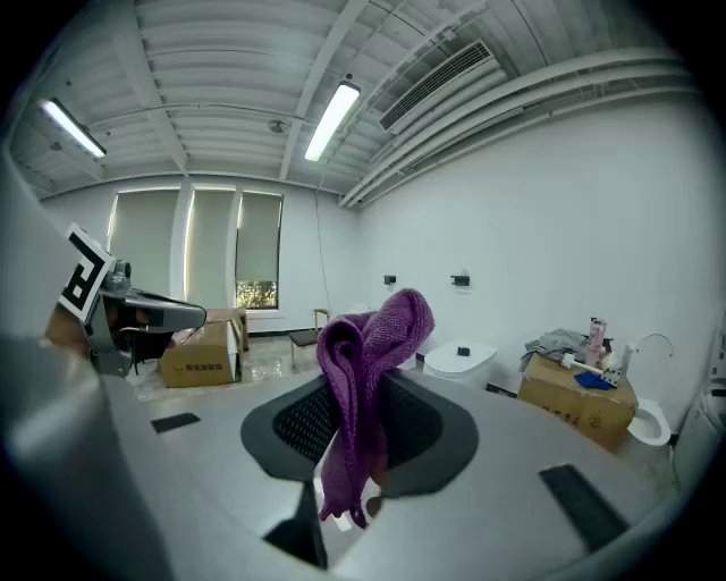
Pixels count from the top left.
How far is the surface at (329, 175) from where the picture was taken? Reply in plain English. 2.78 m.
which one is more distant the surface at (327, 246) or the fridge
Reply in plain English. This photo doesn't show any fridge.
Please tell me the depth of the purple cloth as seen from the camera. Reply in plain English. 0.09 m, roughly.
